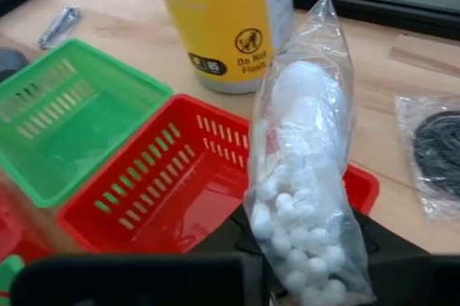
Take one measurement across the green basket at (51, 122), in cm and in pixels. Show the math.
Actual size ~ 11.5 cm
Edge pixels: (3, 167), (112, 58)
Size in the image = sqrt((112 - 3)**2 + (167 - 58)**2) = 154 px
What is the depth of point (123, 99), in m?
0.295
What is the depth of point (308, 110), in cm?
8.4
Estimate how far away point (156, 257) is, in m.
0.036
